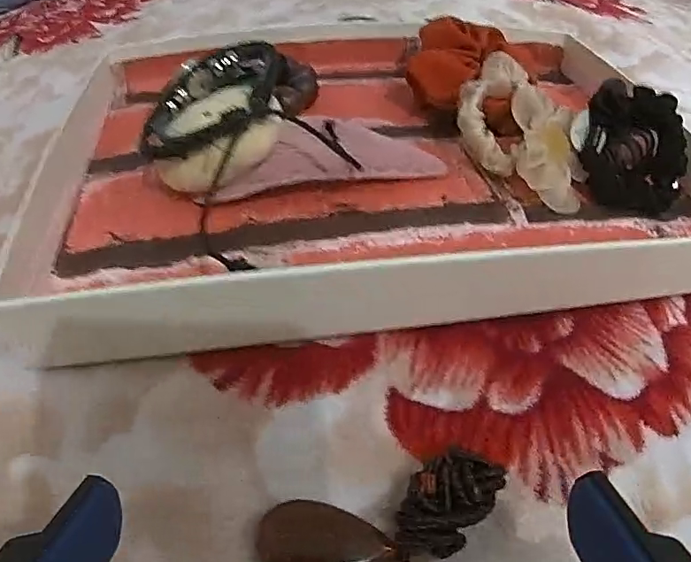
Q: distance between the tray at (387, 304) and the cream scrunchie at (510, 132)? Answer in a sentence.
The segment joining the tray at (387, 304) and the cream scrunchie at (510, 132) has a length of 13.3 cm.
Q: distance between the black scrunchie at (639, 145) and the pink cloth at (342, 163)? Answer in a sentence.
The segment joining the black scrunchie at (639, 145) and the pink cloth at (342, 163) has a length of 14.8 cm.
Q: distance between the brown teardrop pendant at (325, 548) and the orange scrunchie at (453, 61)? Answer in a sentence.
The segment joining the brown teardrop pendant at (325, 548) and the orange scrunchie at (453, 61) has a length of 25.6 cm.
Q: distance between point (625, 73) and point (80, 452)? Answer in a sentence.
The segment joining point (625, 73) and point (80, 452) has a length of 45.4 cm.
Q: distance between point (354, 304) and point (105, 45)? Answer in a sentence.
The segment joining point (354, 304) and point (105, 45) has a length of 39.5 cm.
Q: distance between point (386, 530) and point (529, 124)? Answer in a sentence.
The segment joining point (386, 530) and point (529, 124) has a length of 19.8 cm.
